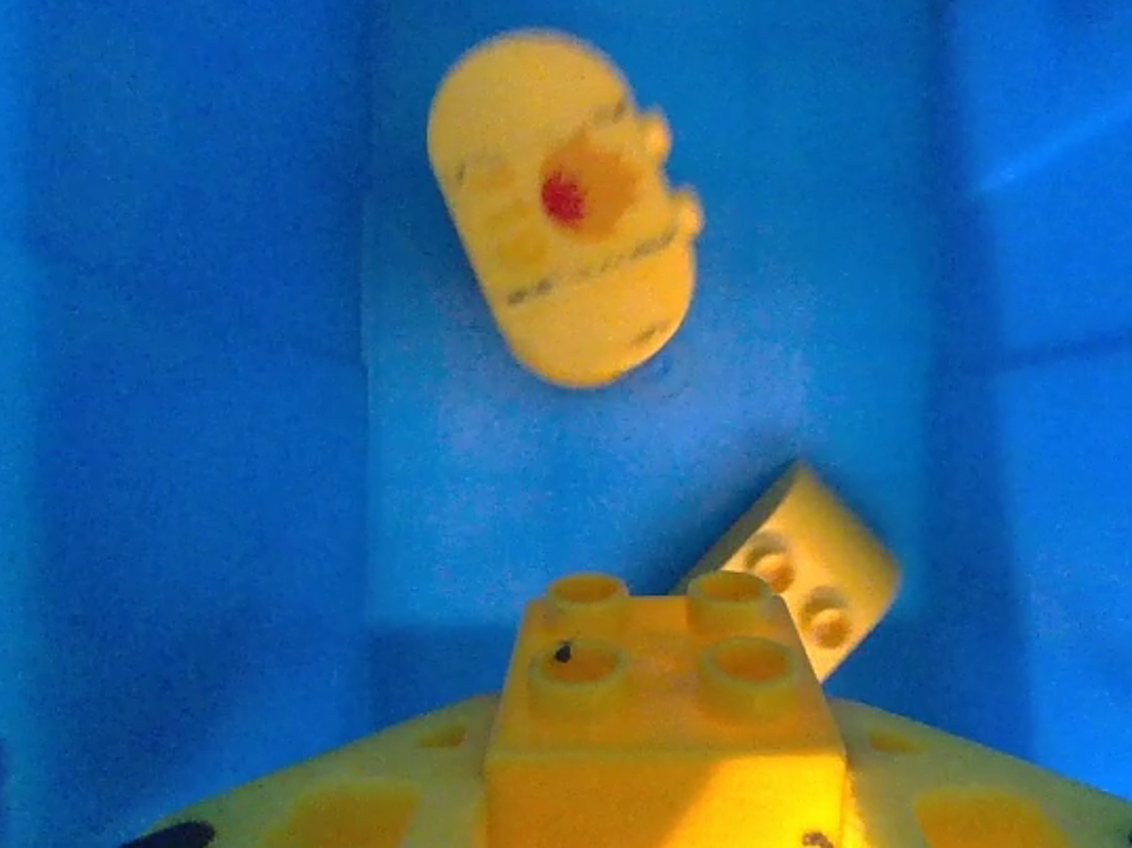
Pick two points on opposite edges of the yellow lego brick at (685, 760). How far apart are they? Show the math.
Actual size ≈ 3.0 cm
Edges: (487, 760), (844, 760)
Size in the image = 844 - 487 = 357 px
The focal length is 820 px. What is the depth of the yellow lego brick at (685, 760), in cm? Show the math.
Depth = focal length × actual size / size in the image = 820 × 3.0 / 357 = 6.9 cm
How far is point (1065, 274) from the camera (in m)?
0.15
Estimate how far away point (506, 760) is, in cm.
6.8
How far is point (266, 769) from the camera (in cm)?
11.8
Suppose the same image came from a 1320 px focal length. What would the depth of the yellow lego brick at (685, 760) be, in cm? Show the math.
Depth = focal length × actual size / size in the image = 1320 × 3.0 / 357 = 11.1 cm
